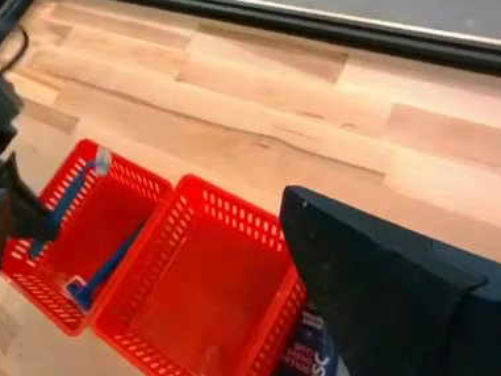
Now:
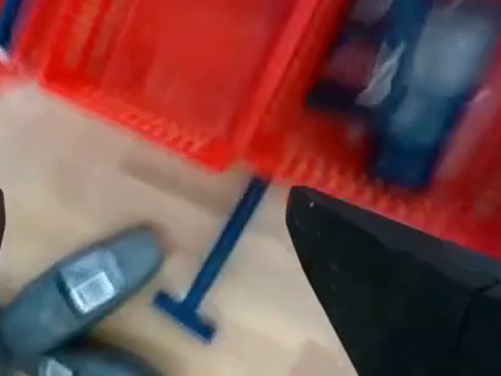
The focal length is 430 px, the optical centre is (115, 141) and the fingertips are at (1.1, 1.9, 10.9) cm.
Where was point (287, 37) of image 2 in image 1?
[264, 323]
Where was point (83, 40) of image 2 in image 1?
[127, 297]
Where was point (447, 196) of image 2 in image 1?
out of view
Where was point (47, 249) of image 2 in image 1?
out of view
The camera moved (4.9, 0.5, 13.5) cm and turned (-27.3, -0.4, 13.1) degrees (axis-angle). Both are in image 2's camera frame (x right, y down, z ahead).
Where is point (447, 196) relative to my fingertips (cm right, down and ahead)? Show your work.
In image 1: out of view, so can't triangulate
Depth by eye: about 20.2 cm
Right of the camera: about 15.8 cm
Down from the camera: about 2.6 cm
From the fingertips = (right, down, depth) - fingertips = (15.8, 2.6, 20.2) - (1.1, 1.9, 10.9) = (14.7, 0.7, 9.3) cm
Between the fingers? no
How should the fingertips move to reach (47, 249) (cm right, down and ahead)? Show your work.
In image 1: out of view, so can't triangulate
Depth by eye: about 29.9 cm
Right of the camera = (x - centre x) * depth / focal length = (47 - 115) * 29.9 / 430 = -4.7 cm
Down from the camera = (y - centre y) * depth / focal length = (249 - 141) * 29.9 / 430 = 7.5 cm
From the fingertips = (right, down, depth) - fingertips = (-4.7, 7.5, 29.9) - (1.1, 1.9, 10.9) = (-5.8, 5.6, 19.0) cm
Between the fingers? no
